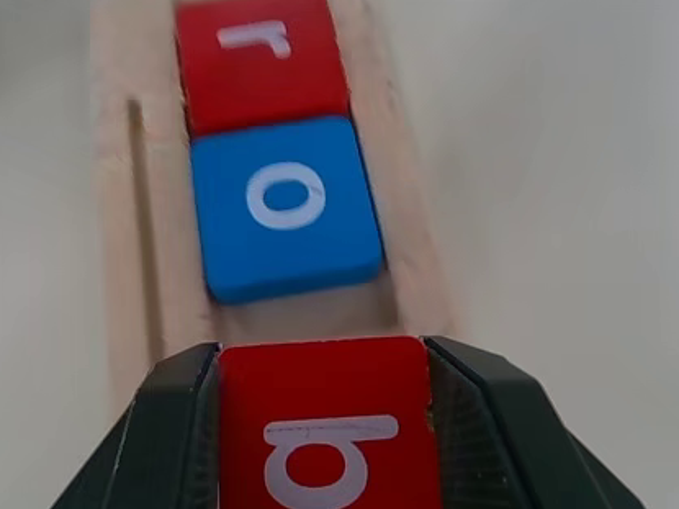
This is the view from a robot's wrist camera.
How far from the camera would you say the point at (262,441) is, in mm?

92 millimetres

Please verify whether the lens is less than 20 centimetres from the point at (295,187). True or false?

true

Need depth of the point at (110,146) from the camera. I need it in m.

0.133 metres

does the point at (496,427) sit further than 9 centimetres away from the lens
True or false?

false

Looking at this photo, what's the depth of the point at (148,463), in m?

0.064 metres

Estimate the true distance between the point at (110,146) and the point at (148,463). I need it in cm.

8.7 centimetres

